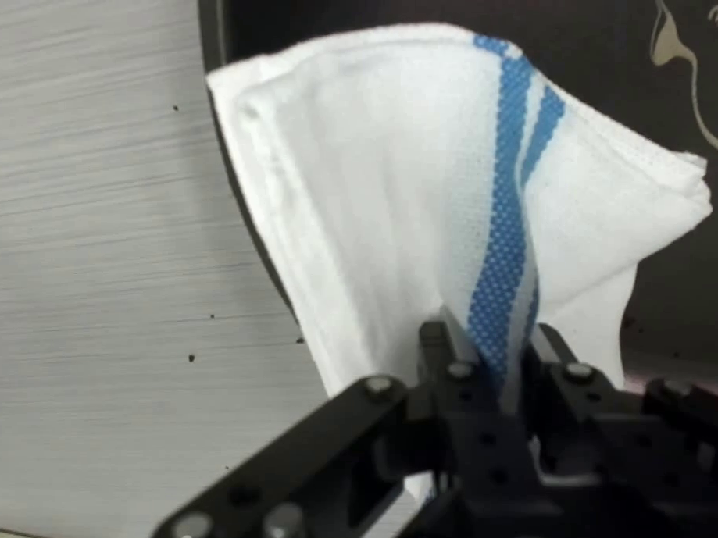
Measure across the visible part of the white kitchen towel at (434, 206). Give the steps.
Actual span: about 13.3 cm
Endpoints: (250, 213), (708, 197)
Span in pixels = sqrt((708 - 250)^2 + (213 - 197)^2) = 458 px
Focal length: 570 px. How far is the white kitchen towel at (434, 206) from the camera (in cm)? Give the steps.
Distance = focal length * actual span / span in pixels = 570 * 13.3 / 458 = 16.6 cm
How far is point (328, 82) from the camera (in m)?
0.147
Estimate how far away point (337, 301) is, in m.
0.160
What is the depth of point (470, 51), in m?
0.146
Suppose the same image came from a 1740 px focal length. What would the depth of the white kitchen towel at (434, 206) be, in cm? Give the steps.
Distance = focal length * actual span / span in pixels = 1740 * 13.3 / 458 = 50.5 cm
